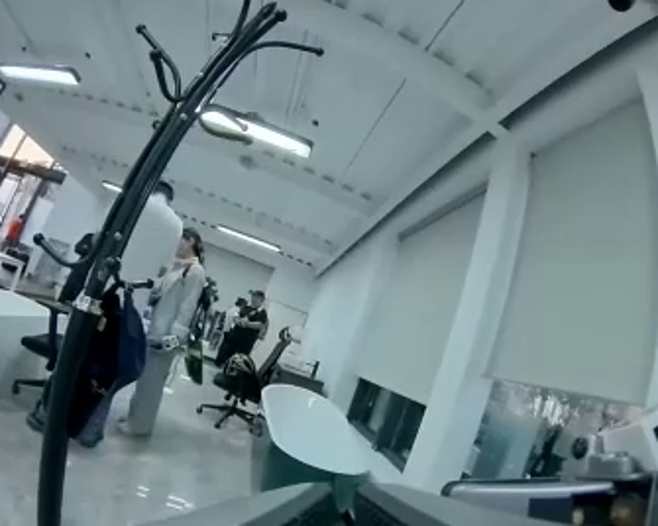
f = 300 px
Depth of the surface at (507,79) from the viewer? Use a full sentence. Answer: In camera coordinates, the surface at (507,79) has a depth of 1646 millimeters.
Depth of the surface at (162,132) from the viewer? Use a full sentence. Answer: In camera coordinates, the surface at (162,132) has a depth of 505 millimeters.
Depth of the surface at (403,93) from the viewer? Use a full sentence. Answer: In camera coordinates, the surface at (403,93) has a depth of 2101 millimeters.
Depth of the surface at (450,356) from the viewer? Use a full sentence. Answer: In camera coordinates, the surface at (450,356) has a depth of 1423 millimeters.
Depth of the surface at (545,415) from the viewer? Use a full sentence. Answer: In camera coordinates, the surface at (545,415) has a depth of 1220 millimeters.
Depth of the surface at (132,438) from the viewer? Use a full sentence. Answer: In camera coordinates, the surface at (132,438) has a depth of 1658 millimeters.
